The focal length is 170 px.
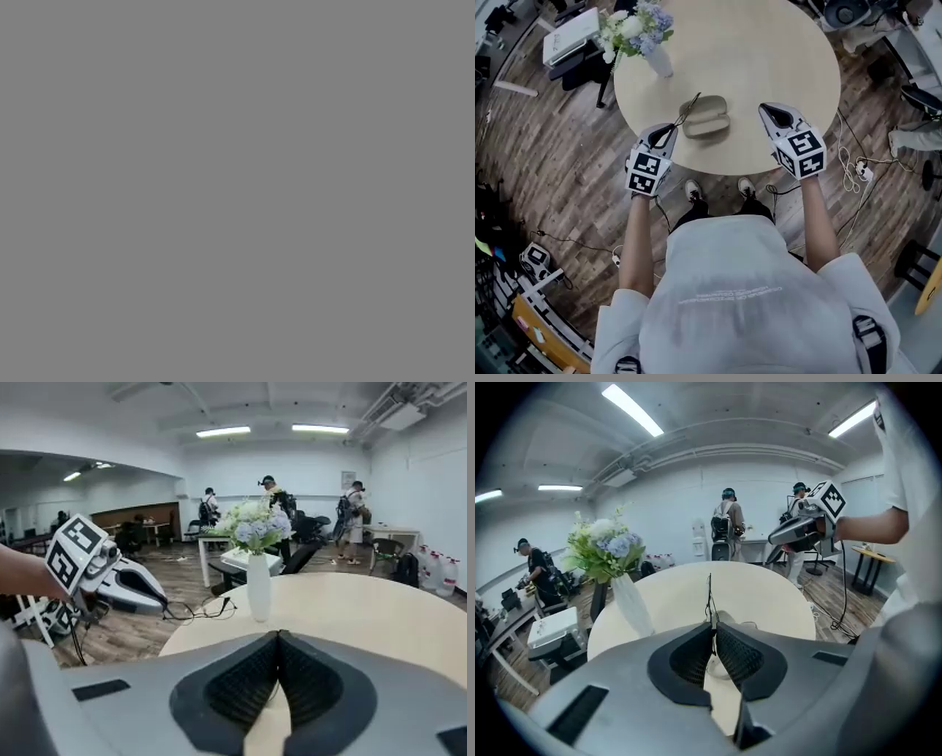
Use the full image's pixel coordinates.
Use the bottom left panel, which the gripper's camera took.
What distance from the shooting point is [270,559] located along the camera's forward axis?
4.382 ft

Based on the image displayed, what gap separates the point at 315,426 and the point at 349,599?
350.4 cm

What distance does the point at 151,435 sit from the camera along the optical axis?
3.238 metres

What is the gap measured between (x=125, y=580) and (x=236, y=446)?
5.067 metres

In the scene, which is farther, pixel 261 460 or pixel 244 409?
pixel 261 460

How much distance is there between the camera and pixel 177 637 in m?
0.512

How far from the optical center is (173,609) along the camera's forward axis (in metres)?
2.006

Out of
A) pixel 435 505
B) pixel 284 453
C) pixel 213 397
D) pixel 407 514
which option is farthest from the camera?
pixel 284 453

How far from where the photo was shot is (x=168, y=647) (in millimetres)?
477

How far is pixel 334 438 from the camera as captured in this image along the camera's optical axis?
307.1 cm

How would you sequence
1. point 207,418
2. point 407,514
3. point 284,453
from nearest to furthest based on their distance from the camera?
1. point 407,514
2. point 207,418
3. point 284,453

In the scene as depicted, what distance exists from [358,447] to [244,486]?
3.430m

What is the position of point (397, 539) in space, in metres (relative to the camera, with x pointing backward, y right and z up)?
(-2.132, 2.960, 0.468)

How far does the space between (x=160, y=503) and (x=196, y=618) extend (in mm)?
5503

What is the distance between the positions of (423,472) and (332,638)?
3.486 metres

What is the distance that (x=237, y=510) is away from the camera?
45.8cm

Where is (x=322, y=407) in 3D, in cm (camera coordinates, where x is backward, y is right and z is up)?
(-222.9, 161.7, 334.3)

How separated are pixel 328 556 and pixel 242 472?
324.8 cm

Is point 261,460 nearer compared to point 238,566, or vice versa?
point 238,566

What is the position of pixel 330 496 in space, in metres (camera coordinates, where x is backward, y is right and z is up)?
(-3.798, 2.561, 1.981)

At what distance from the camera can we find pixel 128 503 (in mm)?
5486

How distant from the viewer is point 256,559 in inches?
18.44

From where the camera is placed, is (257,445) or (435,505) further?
(257,445)
